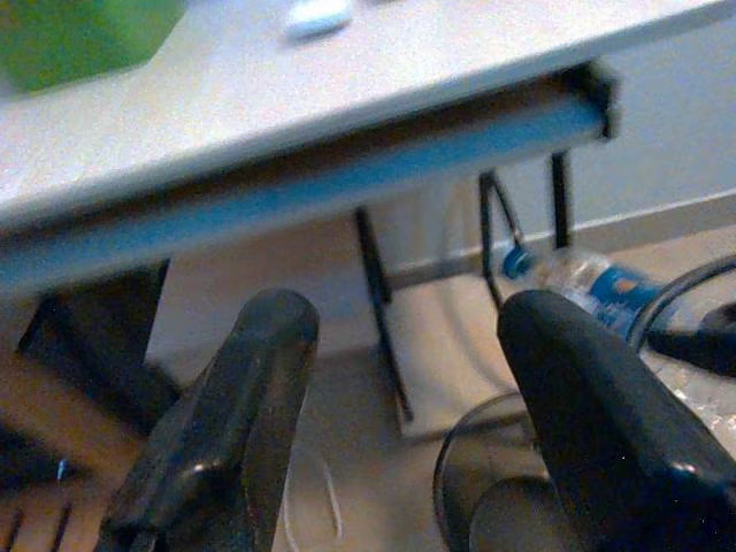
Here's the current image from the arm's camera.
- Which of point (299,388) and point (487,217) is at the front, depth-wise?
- Point (299,388) is in front.
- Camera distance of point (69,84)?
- It's roughly 48.0 centimeters from the lens.
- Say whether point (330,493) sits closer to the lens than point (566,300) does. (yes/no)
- No.
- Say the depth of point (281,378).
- About 7.5 centimeters from the camera.
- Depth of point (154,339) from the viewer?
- Approximately 70.5 centimeters.
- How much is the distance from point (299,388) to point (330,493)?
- It's about 83.3 centimeters.
